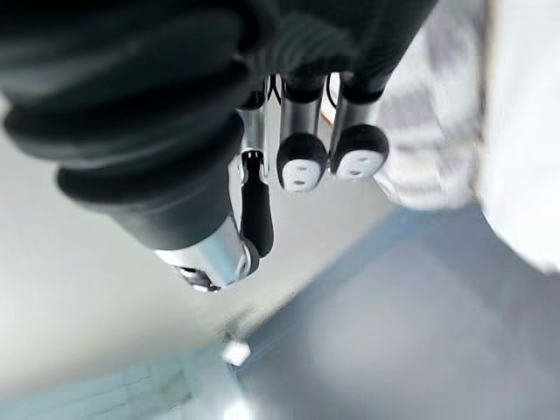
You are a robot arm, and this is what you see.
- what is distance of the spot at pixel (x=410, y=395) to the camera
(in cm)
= 128.4
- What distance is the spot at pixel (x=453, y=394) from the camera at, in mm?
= 1240
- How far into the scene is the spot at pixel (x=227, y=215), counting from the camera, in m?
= 0.081
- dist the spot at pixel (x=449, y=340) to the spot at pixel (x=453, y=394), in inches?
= 9.3
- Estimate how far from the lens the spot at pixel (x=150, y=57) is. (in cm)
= 4.2
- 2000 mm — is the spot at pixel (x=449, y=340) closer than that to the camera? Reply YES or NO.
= YES
